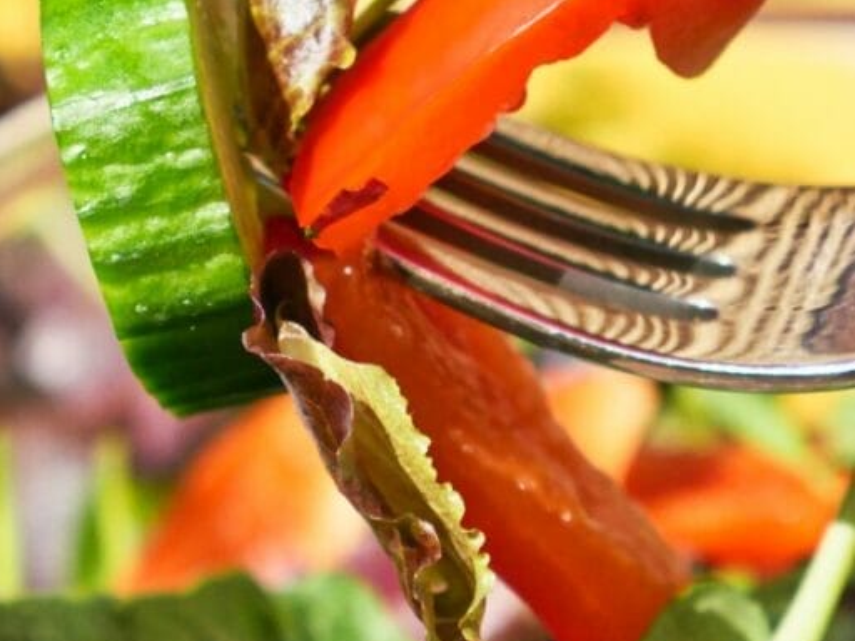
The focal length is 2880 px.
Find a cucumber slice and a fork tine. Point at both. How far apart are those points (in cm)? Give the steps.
Cucumber slice: pixel (151, 121), depth ≈ 20.3 cm
Fork tine: pixel (548, 262), depth ≈ 22.7 cm
Offset across the image ≈ 3.2 cm
Depth offset = 22.7 - 20.3 = 2.4 cm
Total distance = √(offset across the image² + depth offset²) = √(3.2² + 2.4²) = 4.0 cm
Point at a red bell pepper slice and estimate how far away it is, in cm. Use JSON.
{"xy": [525, 489], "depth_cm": 22.1}
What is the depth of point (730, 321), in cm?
22.3
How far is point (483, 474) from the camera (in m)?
0.217
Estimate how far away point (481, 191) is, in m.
0.229
